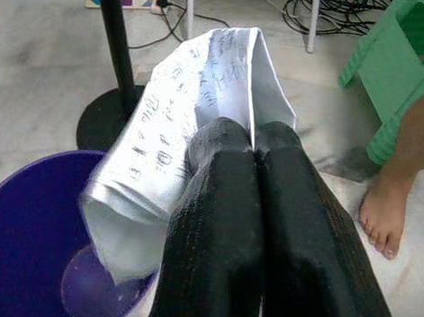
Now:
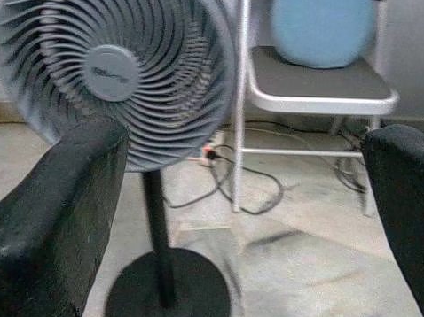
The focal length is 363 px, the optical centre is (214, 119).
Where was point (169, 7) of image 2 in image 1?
out of view
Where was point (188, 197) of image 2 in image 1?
[143, 41]
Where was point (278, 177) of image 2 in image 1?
[227, 21]
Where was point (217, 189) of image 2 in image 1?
[170, 34]
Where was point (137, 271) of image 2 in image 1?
[100, 105]
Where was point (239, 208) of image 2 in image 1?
hidden
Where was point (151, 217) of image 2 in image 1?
[110, 37]
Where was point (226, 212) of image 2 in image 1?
hidden
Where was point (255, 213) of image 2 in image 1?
hidden
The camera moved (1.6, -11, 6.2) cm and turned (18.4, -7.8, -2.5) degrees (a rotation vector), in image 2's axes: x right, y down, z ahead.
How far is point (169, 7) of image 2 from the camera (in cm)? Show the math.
Match in image 1: out of view, so can't triangulate
Depth ≈ 35.6 cm
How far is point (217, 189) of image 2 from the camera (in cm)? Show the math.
Match in image 1: (170, 34)
Lens distortion: small
Without the rotation = (170, 34) rotated by (-18.4, 7.8, 2.5) degrees = (222, 152)
Shift in y = 152 − 189 = -37 px
Pixels from centre = 152 − 119 = 33 px
Depth = (focal length × move down − pixels from centre × move ahead) / shift = (363 × (-11) − 33 × 6.2) / (-37) = (-3993 − 204.6) / (-37) = -4197.6 / (-37) = 113.4 cm
